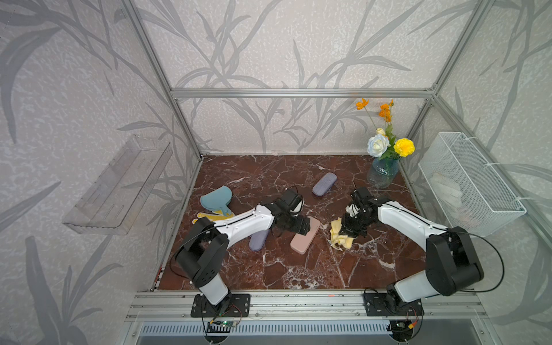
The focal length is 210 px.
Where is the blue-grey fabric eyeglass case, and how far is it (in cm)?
(257, 239), 87.7 cm
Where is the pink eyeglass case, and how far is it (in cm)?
(300, 243), 87.8 cm
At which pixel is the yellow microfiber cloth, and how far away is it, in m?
(337, 239), 0.816 m
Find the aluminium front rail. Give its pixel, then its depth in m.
(264, 306), 0.767 m
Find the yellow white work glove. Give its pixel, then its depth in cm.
(217, 215), 97.9 cm
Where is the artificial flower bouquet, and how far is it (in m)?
(393, 149), 0.861 m
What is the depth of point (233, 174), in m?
1.150
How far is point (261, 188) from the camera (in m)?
1.084
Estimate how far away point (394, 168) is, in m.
1.003
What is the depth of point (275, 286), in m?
0.798
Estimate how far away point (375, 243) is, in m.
0.902
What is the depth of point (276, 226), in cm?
64.4
